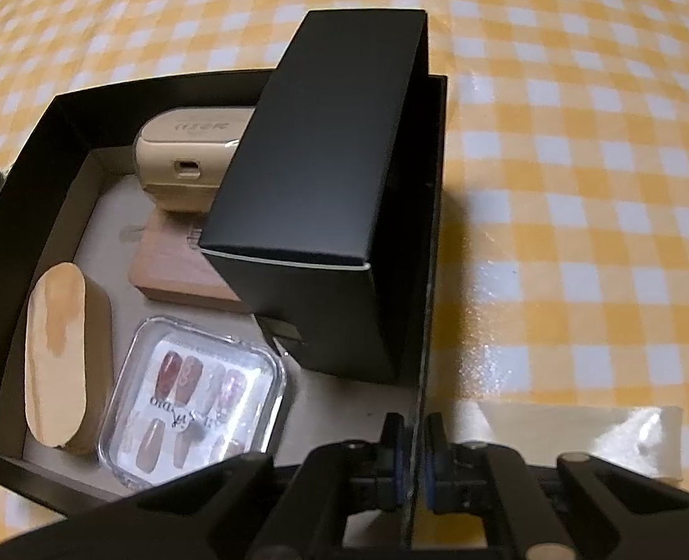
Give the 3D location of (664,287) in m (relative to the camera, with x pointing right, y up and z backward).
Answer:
(0.151, -0.002, -0.185)

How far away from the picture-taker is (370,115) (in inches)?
4.47

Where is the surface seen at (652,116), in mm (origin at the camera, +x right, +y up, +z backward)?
(179, 102, -222)

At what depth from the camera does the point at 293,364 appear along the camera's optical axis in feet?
0.614

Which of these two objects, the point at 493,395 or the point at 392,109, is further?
the point at 493,395

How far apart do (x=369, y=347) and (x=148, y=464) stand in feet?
0.365

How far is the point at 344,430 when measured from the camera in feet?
0.573

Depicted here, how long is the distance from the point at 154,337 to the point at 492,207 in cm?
16.7

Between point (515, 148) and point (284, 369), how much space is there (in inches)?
6.14

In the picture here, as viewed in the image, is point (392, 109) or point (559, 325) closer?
point (392, 109)

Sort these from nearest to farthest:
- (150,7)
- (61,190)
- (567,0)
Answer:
(61,190)
(567,0)
(150,7)

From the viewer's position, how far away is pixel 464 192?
0.214 m

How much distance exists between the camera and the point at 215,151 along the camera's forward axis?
0.172 m

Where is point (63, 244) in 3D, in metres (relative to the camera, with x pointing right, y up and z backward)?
(-0.153, 0.021, -0.219)

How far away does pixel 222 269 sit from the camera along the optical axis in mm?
111

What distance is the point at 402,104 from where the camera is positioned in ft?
0.376

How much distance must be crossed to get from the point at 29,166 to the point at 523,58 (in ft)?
0.913

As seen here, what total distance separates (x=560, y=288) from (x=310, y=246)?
13.6 cm

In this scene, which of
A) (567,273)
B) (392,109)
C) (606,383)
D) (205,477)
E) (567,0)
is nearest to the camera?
(205,477)

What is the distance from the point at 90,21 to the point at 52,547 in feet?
1.331

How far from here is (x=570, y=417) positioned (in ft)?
0.527

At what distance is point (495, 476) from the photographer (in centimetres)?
7.6

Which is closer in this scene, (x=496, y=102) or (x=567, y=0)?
(x=496, y=102)
